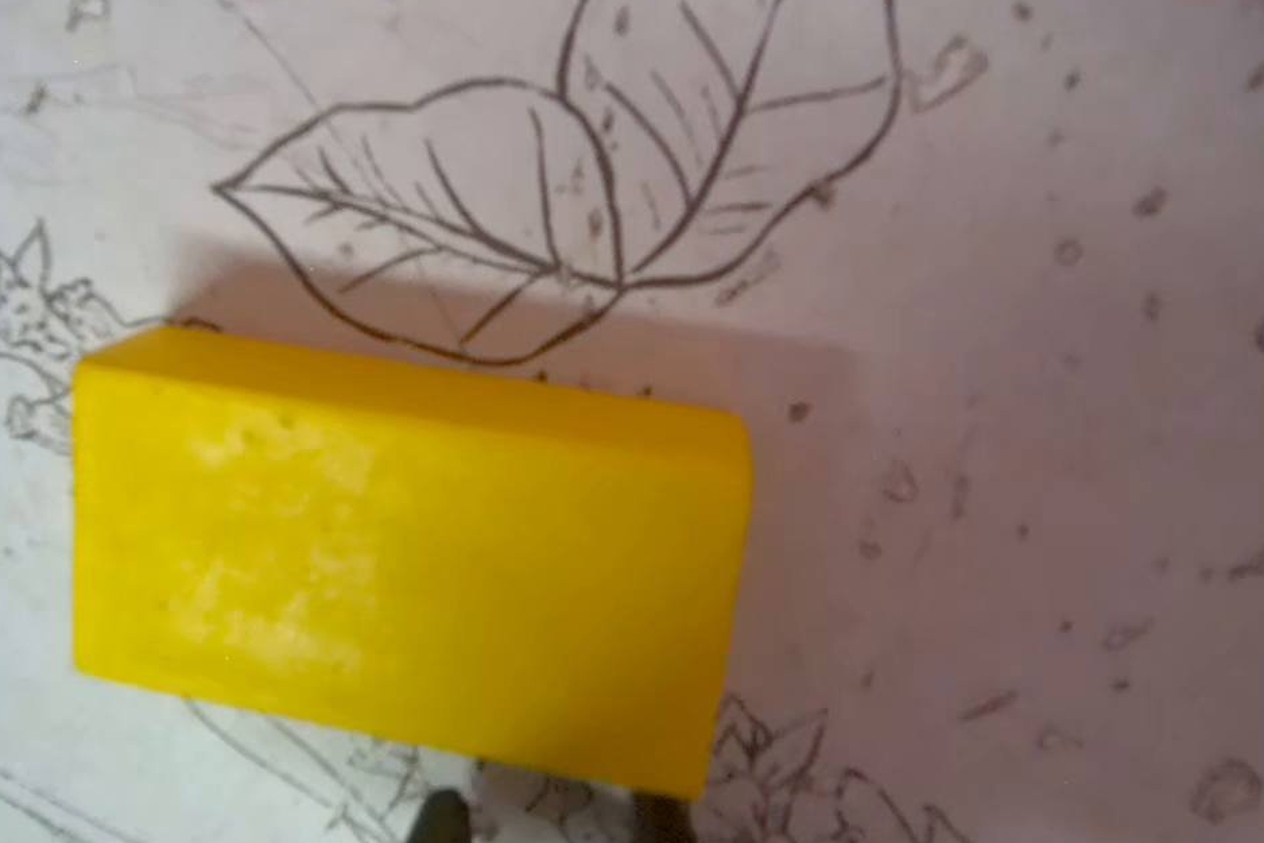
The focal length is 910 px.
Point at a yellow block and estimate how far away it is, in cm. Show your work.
Position in the image: (438, 557)
Edge pixels: (76, 507), (731, 608)
Apparent size = sqrt((731 - 76)^2 + (608 - 507)^2) = 663 px
Physical size ≈ 5.9 cm
Distance = focal length * physical size / apparent size = 910 * 5.9 / 663 = 8.1 cm
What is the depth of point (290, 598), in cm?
8.1
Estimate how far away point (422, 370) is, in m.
0.09
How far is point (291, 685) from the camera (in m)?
0.08
